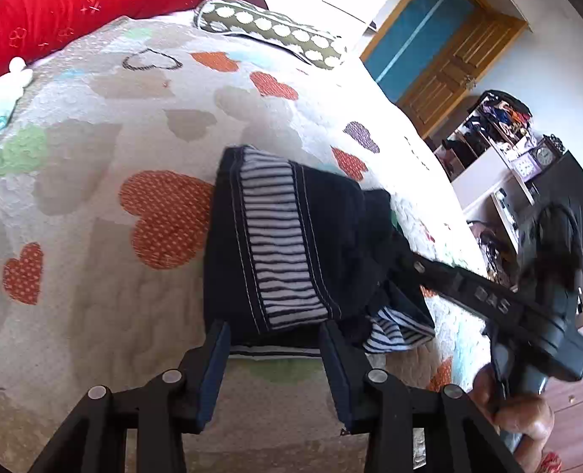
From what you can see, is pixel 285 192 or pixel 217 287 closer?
pixel 217 287

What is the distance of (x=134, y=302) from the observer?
5.42 inches

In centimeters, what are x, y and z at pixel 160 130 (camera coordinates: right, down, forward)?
(-13.0, -11.1, 22.5)

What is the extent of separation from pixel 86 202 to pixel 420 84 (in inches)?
135.83

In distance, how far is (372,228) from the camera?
7.38 inches

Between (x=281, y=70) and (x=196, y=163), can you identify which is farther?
(x=281, y=70)

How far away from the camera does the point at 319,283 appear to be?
0.159 metres

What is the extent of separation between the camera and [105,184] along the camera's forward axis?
16.9cm

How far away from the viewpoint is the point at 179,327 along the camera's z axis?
5.67 inches

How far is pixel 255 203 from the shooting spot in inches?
6.84

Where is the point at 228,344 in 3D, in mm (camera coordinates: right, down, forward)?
(-27, 47, 104)

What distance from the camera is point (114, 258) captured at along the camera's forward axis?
0.145 meters

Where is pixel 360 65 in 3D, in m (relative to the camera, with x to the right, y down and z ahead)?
(0.328, -0.793, 0.983)

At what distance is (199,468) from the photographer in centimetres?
11.1

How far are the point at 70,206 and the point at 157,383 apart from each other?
167 millimetres

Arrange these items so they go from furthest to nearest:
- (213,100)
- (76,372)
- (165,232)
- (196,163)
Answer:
(213,100)
(196,163)
(165,232)
(76,372)

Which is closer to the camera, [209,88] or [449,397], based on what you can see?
[449,397]

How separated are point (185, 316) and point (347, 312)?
0.104m

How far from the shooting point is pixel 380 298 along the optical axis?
0.191 m

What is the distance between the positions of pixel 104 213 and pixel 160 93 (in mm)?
195

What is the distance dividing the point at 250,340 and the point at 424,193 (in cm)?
38.8

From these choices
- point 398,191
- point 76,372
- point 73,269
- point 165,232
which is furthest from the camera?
point 398,191
